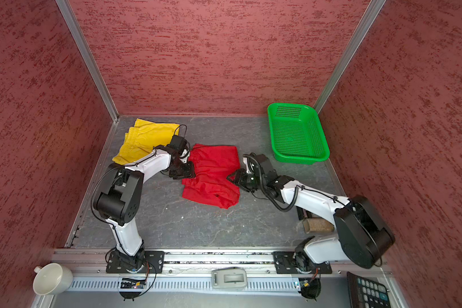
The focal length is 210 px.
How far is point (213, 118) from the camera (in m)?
1.234
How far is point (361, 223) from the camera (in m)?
0.444
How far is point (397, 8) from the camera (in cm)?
73.4
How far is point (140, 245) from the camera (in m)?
0.661
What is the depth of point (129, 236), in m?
0.585
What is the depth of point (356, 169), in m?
0.910
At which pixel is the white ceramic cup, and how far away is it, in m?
(50, 279), 0.676 m
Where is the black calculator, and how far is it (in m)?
(364, 293), 0.682 m
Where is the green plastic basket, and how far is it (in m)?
(296, 133), 1.152 m
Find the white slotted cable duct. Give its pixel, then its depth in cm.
(75, 284), 71.1 cm
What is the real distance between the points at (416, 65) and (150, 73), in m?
1.034
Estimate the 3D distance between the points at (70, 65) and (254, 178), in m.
0.880
